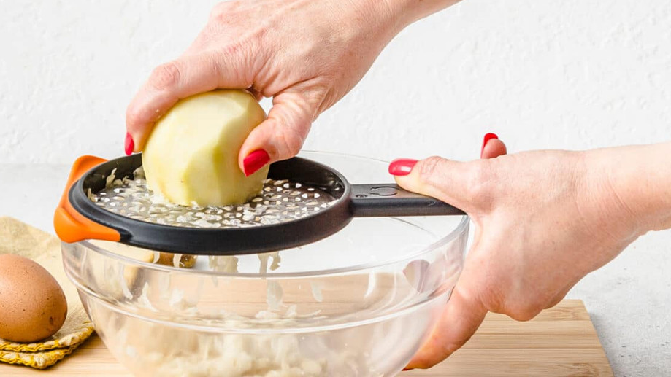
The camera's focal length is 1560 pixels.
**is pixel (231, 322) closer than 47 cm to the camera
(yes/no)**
no

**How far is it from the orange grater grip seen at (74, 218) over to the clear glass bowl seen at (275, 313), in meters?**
0.116 m

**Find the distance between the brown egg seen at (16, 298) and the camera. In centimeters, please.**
91.4 cm

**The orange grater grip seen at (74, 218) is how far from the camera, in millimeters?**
812 mm

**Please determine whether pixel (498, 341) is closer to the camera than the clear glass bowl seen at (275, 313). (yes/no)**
no

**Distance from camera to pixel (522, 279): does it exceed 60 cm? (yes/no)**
yes

